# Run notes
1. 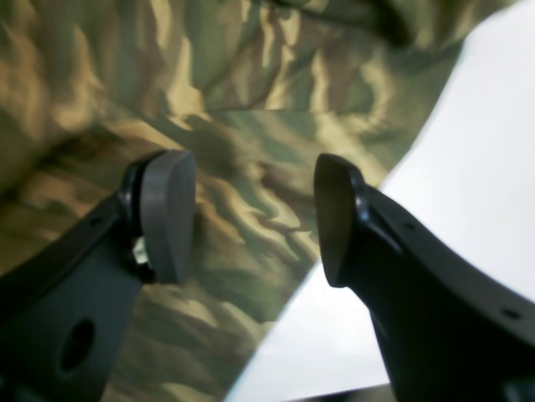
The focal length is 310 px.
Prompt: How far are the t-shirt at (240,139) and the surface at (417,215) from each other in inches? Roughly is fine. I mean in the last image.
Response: 5

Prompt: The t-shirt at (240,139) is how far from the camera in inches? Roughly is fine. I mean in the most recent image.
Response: 7

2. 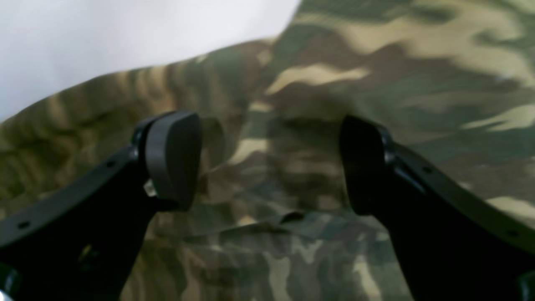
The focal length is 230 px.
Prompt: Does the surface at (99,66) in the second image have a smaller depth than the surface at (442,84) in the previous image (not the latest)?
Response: yep

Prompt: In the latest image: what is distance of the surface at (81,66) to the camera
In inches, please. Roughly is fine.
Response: 6

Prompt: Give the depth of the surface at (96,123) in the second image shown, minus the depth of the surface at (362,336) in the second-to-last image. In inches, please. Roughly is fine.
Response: -3

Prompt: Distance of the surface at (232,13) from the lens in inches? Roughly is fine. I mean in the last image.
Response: 5

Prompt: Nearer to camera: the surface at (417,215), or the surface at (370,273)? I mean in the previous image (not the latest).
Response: surface at (370,273)

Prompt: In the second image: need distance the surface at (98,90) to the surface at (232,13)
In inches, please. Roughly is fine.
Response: 3

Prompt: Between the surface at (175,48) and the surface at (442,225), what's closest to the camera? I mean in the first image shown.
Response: surface at (175,48)

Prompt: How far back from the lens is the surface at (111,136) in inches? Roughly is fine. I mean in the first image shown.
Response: 7

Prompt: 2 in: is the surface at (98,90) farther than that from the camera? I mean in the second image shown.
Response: yep

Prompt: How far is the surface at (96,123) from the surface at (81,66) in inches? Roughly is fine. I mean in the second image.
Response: 3

